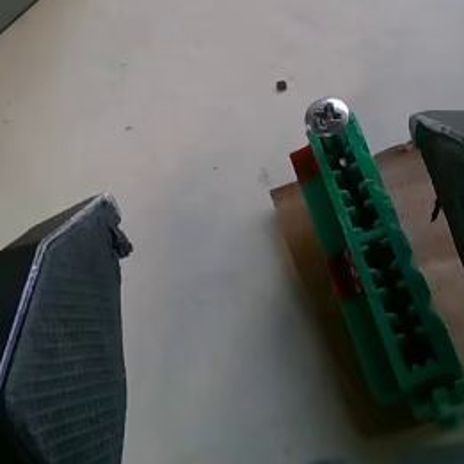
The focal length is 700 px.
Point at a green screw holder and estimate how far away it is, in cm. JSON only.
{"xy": [381, 269], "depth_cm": 10.8}
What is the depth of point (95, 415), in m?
0.080
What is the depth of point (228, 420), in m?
0.118
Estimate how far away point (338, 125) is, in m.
0.121
